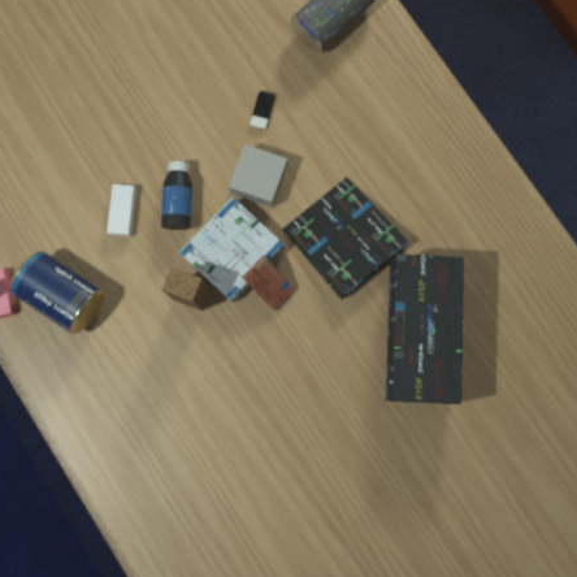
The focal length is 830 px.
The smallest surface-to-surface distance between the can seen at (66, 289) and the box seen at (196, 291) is 0.094 m.
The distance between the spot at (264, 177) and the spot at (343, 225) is 0.135 m.
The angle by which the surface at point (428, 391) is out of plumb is 90 degrees.
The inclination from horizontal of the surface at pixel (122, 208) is 0 degrees.
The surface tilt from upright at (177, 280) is 90 degrees.
